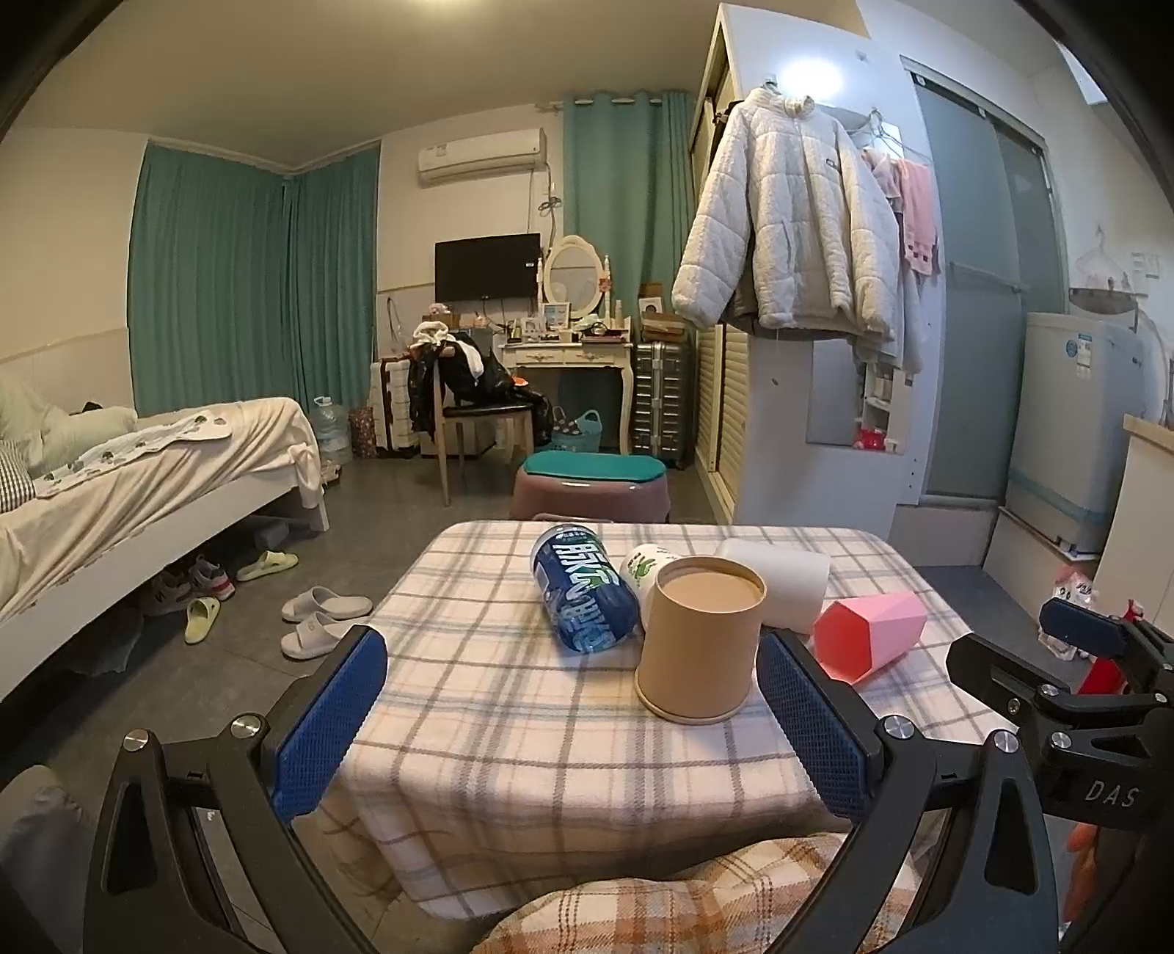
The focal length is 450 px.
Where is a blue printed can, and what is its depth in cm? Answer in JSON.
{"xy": [593, 607], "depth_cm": 32.4}
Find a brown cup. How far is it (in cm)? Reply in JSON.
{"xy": [695, 674], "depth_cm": 26.0}
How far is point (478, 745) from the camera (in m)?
0.254
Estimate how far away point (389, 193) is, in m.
2.612
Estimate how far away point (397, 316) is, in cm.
294.2
